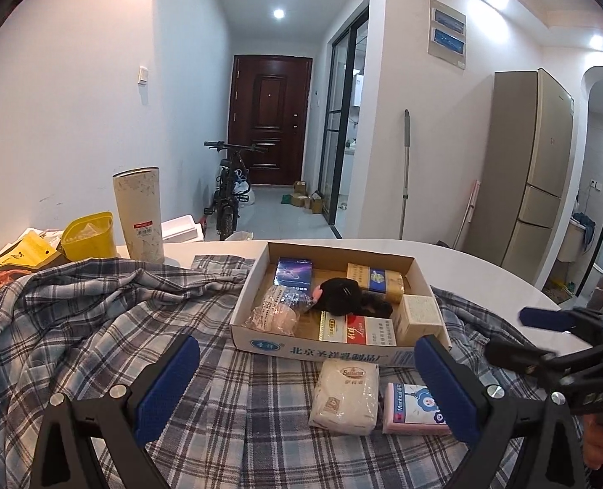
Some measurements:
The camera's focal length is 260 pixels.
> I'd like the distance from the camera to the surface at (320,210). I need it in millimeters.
The surface at (320,210) sits about 3048 mm away.
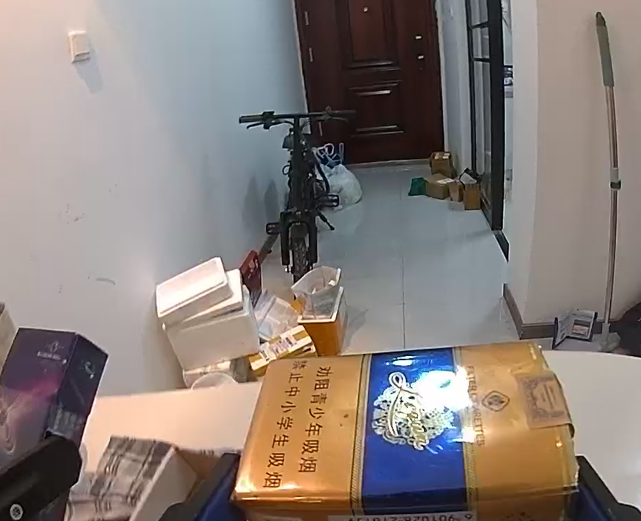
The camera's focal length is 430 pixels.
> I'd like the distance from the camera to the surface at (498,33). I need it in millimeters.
The surface at (498,33) sits about 1867 mm away.
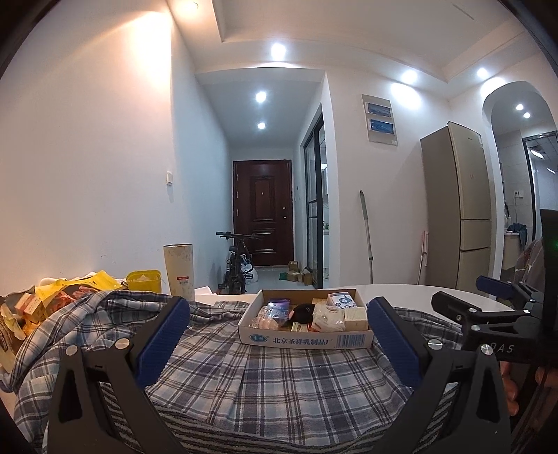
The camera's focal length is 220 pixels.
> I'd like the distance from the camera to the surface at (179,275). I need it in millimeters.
The surface at (179,275) sits about 503 mm away.
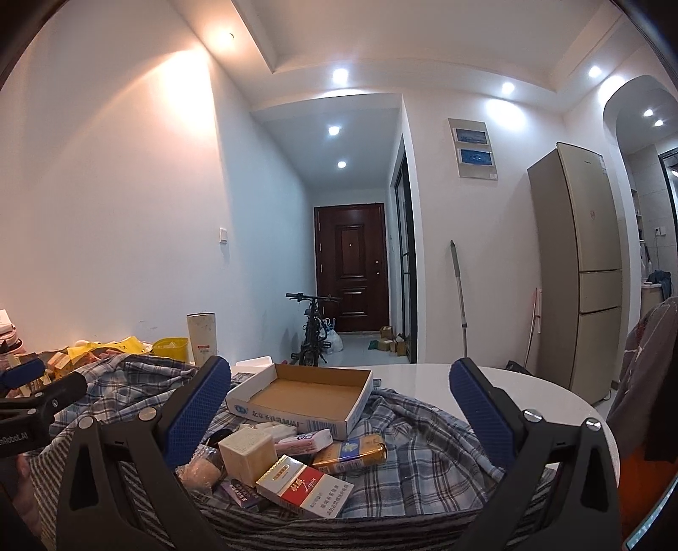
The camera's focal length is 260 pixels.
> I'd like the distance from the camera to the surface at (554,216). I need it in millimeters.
The surface at (554,216) sits about 1247 mm away.
